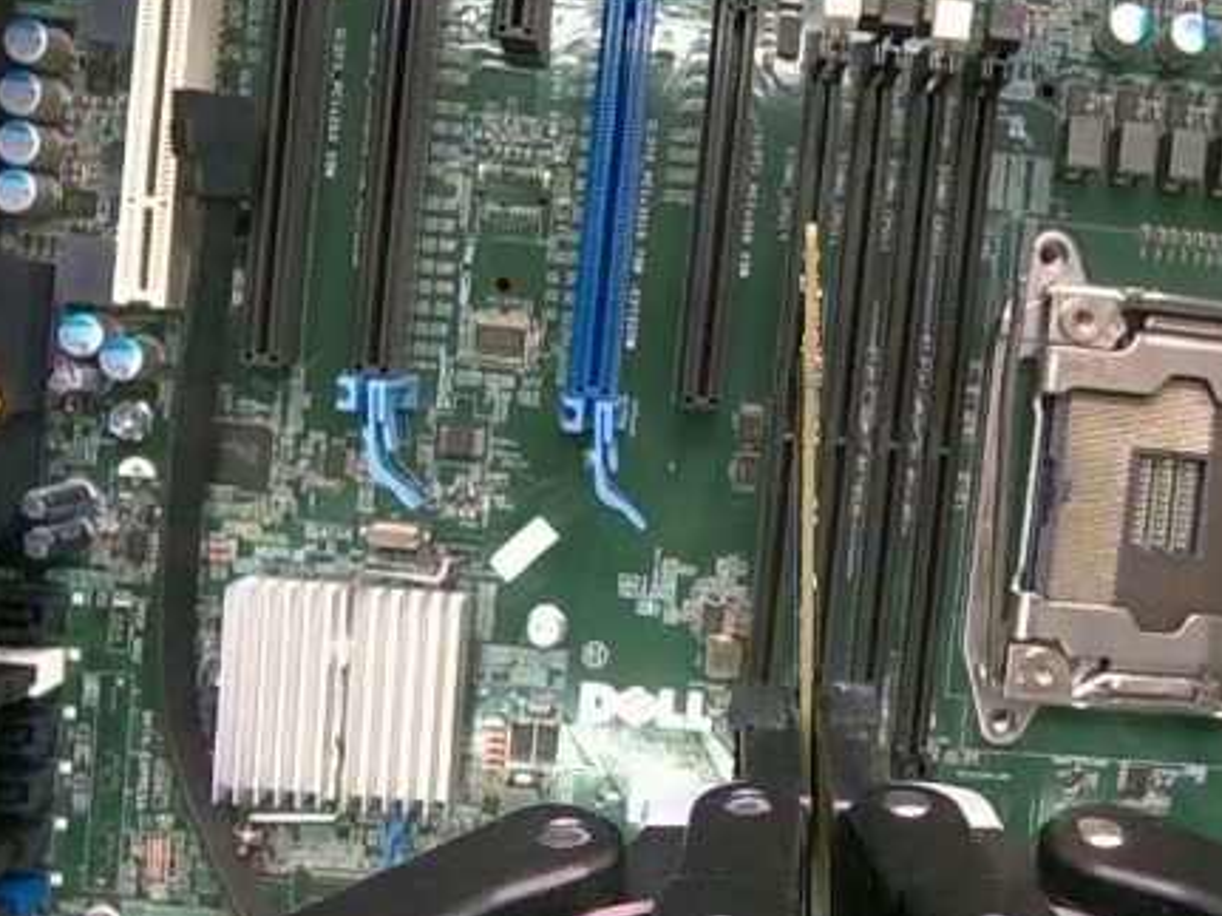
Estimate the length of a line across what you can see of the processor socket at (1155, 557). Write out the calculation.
Physical size: about 8.3 cm
Edges: (1143, 711), (1177, 295)
Size in the image = sqrt((1177 - 1143)^2 + (711 - 295)^2) = 417 px
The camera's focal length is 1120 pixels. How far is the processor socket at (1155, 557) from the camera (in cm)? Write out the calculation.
Depth = focal length * physical size / size in the image = 1120 * 8.3 / 417 = 22.3 cm
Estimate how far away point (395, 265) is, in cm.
20.6
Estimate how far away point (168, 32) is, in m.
0.198
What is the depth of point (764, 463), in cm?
22.1
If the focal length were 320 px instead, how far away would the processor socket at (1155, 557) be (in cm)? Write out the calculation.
Depth = focal length * physical size / size in the image = 320 * 8.3 / 417 = 6.4 cm
